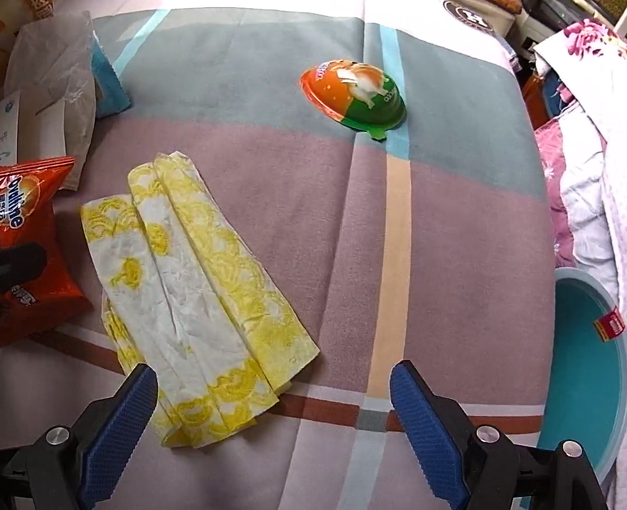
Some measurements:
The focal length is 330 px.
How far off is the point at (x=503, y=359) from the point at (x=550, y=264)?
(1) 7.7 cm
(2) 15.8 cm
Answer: (1) 7.7 cm
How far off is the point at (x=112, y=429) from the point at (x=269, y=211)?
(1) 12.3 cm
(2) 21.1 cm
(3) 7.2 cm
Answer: (1) 12.3 cm
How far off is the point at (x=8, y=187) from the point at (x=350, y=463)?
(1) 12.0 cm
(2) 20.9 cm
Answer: (2) 20.9 cm
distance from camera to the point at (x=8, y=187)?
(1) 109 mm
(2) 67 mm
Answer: (1) 109 mm
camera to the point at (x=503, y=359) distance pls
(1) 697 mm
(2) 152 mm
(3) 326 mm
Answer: (2) 152 mm
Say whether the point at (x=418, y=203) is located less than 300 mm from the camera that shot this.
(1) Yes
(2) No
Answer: (1) Yes
